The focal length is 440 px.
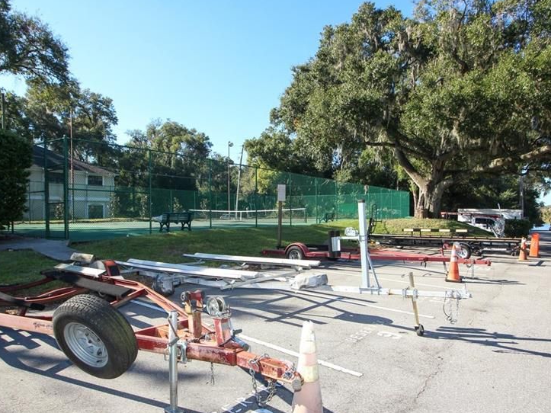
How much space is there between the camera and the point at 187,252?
13.4 metres

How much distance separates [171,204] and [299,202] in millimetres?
9998

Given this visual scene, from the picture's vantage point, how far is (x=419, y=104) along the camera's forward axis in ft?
68.7

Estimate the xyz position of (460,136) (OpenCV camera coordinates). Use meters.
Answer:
(8.65, -3.28, 20.61)

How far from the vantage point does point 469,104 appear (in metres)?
18.8

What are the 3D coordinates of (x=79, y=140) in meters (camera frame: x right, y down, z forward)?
(-5.99, -2.01, 13.39)

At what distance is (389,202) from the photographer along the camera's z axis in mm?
36147

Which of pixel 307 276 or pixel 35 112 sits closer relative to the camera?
pixel 307 276

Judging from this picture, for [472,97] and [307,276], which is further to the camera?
[472,97]

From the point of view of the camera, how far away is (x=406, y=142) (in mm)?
26531

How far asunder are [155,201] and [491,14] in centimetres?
1788

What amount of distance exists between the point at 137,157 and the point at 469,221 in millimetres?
22747

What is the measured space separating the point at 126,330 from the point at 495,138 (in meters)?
21.8

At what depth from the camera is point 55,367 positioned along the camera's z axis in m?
4.63

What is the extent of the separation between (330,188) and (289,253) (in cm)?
1738

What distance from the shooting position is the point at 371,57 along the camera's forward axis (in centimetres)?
2484

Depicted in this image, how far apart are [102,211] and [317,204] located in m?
14.4

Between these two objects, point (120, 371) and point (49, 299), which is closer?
point (120, 371)

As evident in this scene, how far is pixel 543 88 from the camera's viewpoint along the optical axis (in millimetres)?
16903

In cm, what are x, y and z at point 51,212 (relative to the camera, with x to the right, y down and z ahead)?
(-823, 22, 1599)

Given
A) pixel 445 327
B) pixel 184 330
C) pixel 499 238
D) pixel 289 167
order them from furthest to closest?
1. pixel 289 167
2. pixel 499 238
3. pixel 445 327
4. pixel 184 330

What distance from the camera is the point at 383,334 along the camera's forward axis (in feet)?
20.2

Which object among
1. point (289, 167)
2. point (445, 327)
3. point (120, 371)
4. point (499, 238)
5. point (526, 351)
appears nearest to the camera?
point (120, 371)
